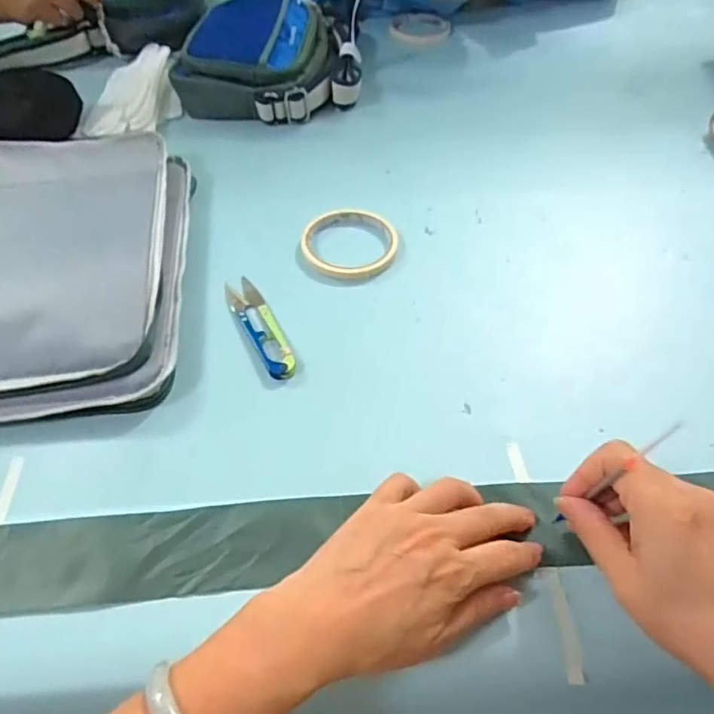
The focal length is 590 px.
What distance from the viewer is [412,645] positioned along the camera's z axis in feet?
0.97

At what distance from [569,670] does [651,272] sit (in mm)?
350

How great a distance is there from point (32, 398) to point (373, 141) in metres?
0.44

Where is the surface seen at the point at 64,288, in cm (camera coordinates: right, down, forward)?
(-23.0, -5.4, 46.1)

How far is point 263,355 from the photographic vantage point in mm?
463

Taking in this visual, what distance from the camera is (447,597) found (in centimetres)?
30.5

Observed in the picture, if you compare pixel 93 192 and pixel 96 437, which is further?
pixel 93 192

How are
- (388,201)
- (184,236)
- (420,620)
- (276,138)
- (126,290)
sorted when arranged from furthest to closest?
(276,138) > (388,201) > (184,236) > (126,290) > (420,620)

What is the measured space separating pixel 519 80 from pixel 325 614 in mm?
684

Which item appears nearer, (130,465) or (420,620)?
(420,620)

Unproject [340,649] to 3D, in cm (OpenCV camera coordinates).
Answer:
(-0.8, 14.2, 28.4)

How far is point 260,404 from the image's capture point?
0.44m

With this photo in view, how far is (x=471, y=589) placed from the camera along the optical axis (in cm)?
31.3

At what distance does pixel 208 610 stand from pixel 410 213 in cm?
40.0

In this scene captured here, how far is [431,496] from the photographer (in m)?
0.34

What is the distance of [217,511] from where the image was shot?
15.20 inches

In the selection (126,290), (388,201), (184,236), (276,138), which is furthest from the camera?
(276,138)

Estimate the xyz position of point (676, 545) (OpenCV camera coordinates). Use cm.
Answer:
(15.1, 8.9, 27.7)

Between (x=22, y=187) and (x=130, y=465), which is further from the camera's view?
(x=22, y=187)

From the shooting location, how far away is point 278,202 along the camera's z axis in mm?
590

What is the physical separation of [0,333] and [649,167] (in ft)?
2.08

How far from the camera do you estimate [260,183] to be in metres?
0.61

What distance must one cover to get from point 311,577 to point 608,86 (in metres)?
0.70
